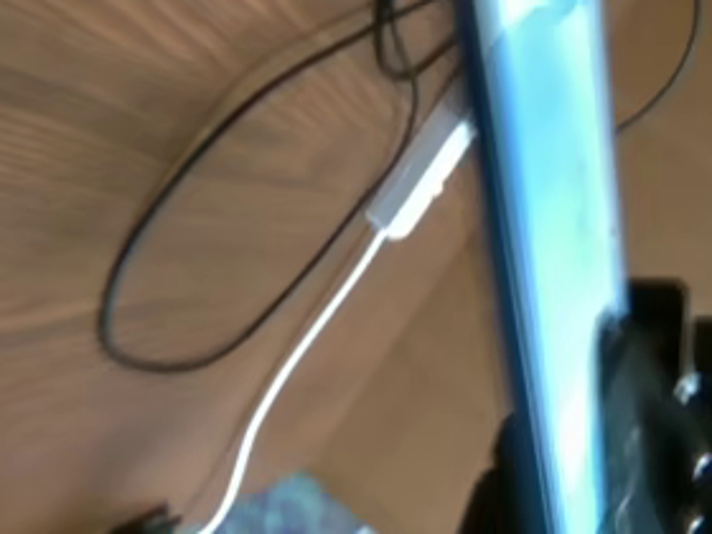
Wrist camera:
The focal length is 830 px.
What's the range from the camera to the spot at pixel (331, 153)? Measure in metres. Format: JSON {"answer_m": 0.506}
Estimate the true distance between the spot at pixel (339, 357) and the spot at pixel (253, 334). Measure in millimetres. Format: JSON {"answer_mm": 275}
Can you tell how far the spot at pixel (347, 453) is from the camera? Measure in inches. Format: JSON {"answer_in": 42.1}
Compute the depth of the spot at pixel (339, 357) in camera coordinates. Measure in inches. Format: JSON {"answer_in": 33.4}
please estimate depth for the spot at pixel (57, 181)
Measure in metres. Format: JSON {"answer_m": 0.313}
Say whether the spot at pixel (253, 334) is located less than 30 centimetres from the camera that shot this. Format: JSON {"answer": false}
